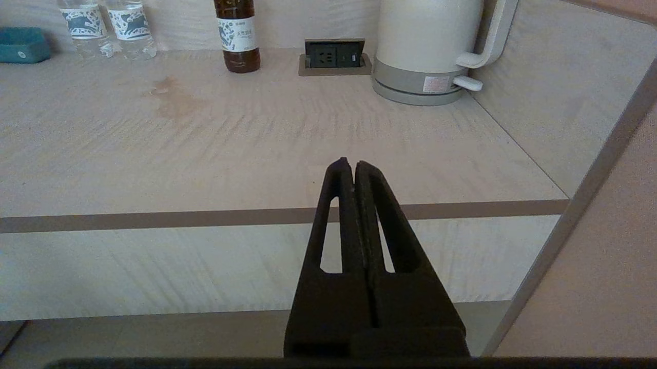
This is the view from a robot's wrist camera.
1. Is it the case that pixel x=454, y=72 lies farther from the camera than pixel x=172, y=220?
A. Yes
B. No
A. Yes
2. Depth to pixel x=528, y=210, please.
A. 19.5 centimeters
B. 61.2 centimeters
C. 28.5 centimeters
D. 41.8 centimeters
C. 28.5 centimeters
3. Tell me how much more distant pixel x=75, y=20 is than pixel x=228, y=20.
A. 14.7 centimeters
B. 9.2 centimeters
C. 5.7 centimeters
B. 9.2 centimeters
